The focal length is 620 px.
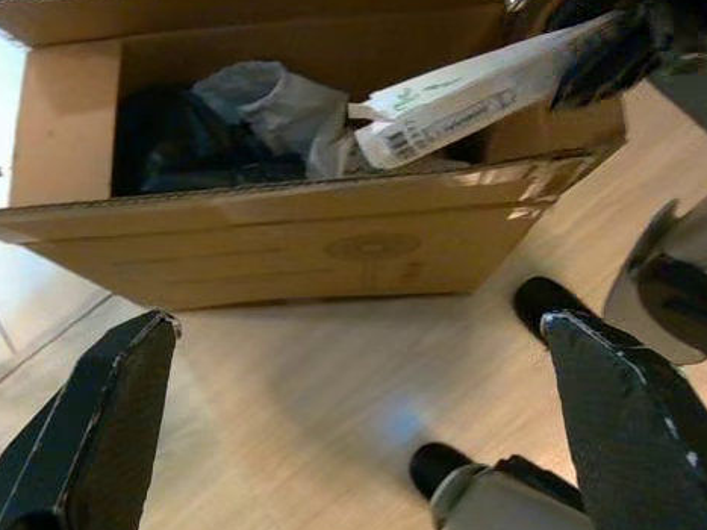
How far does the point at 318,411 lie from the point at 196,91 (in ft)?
1.259

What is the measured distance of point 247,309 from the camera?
2.497ft

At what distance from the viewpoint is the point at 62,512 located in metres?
0.063

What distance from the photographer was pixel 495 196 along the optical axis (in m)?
0.405

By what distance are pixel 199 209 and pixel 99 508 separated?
0.336m

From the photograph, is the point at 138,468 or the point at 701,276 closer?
the point at 138,468

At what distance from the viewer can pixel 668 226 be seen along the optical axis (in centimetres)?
39.1

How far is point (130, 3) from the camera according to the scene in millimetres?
451

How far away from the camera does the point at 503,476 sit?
34.4 centimetres

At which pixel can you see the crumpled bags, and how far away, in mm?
(264, 112), 564 mm

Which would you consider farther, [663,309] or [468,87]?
[663,309]

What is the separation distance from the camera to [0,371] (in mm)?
745

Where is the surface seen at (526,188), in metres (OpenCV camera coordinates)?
(0.106, -0.047, 0.389)

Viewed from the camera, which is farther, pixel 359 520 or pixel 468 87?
pixel 359 520

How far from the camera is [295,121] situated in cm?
57.9

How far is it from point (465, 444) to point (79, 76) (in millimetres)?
551

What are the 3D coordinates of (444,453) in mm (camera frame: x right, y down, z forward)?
(100, 208, 690)

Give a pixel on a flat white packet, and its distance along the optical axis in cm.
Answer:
[468,106], 29.1 cm

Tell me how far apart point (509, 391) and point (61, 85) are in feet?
1.856
